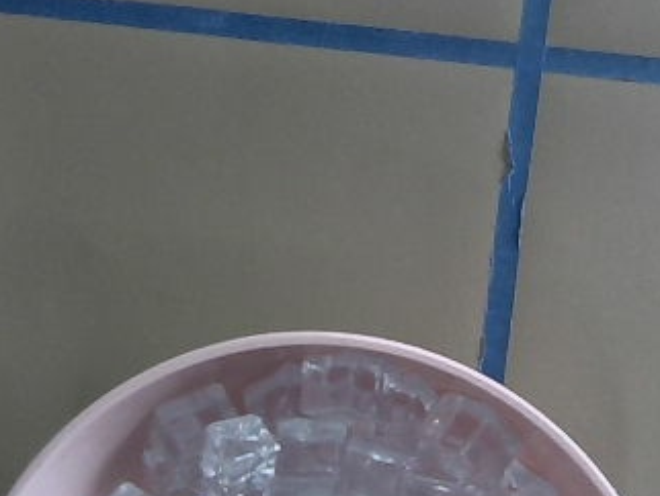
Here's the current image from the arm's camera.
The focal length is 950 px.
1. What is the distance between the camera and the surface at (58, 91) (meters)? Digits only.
0.367
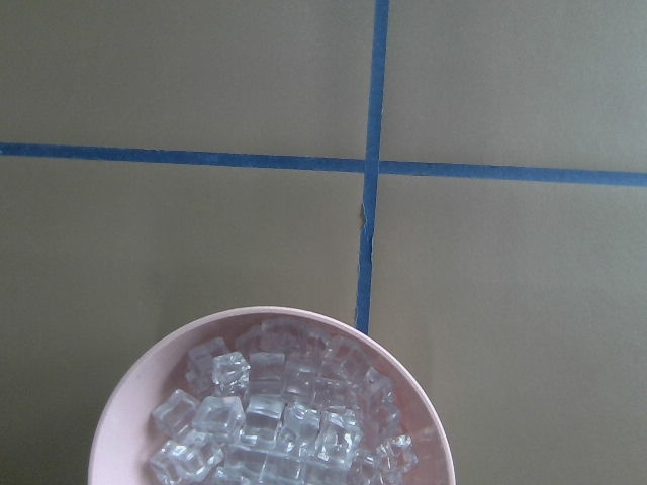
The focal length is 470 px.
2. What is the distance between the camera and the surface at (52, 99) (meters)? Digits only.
0.366
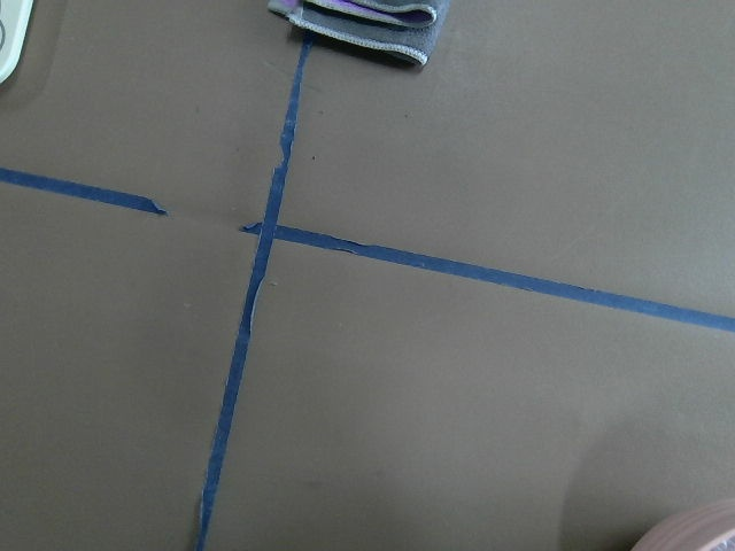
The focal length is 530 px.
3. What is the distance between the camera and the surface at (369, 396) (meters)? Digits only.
0.380
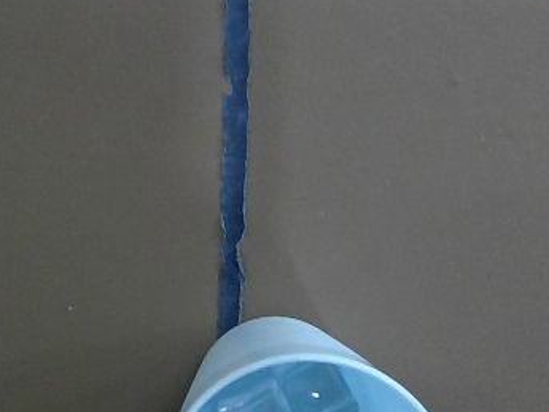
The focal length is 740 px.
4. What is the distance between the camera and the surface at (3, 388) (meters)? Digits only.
0.267
